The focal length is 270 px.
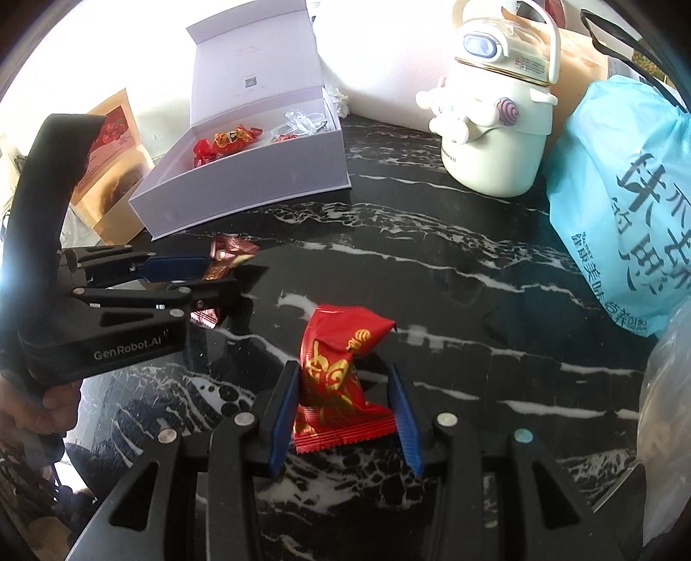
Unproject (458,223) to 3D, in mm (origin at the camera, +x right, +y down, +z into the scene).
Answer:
(90, -59, 190)

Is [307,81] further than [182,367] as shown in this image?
Yes

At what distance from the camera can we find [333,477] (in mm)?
108

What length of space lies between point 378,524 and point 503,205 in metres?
0.254

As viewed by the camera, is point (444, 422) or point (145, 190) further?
point (145, 190)

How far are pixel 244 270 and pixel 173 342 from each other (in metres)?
0.099

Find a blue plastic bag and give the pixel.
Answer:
(626,207)

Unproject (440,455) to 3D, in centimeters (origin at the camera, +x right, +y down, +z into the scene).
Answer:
(2.9, 4.7, 6.5)

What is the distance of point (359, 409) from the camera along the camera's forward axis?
0.106 metres

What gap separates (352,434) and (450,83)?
0.826 ft

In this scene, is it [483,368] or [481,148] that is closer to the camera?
[483,368]

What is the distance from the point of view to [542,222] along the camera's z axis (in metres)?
0.182

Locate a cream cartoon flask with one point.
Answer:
[492, 129]

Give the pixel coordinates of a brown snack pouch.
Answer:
[117, 164]

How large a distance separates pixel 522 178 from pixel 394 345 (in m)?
0.179

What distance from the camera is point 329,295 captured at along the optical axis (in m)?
0.167

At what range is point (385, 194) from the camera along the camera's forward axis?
8.59 inches

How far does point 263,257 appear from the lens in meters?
0.194

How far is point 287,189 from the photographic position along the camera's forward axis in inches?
8.77

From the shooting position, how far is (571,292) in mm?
143
